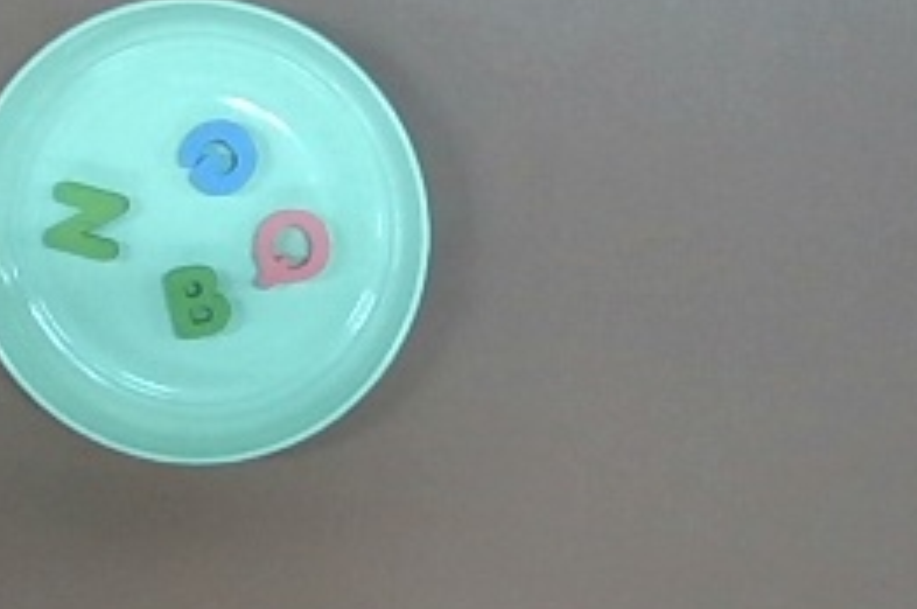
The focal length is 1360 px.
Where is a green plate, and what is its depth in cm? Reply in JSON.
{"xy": [197, 190], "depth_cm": 59.0}
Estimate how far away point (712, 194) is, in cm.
58.9
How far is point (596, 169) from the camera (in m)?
0.59
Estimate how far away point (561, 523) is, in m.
0.62
